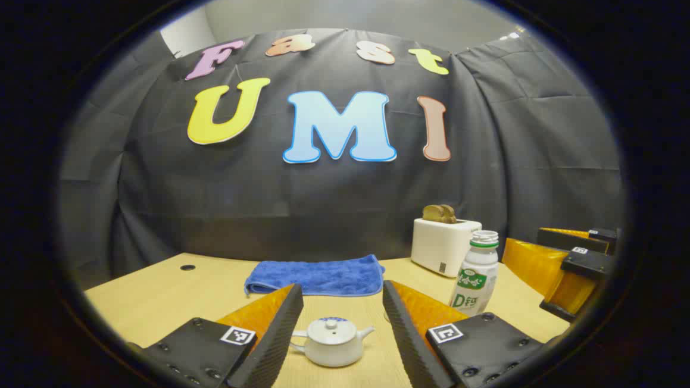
<question>Is the spot at pixel (227, 257) more distant from the camera than 100cm? Yes or no?</question>
<answer>no</answer>
<question>How far away does the spot at pixel (466, 258) sit from the point where this was shot? Tell me briefly.</question>
<answer>Around 20.0cm.</answer>
<question>Find the depth of the spot at pixel (227, 252). Tell me briefly.</question>
<answer>Somewhere near 57.9cm.</answer>
<question>I want the one farther from the camera, the spot at pixel (349, 344) or the spot at pixel (281, 176). Tell me briefly.</question>
<answer>The spot at pixel (281, 176) is further.</answer>
<question>Report the depth value at the spot at pixel (218, 268). Tell me briefly.</question>
<answer>49.2cm.</answer>
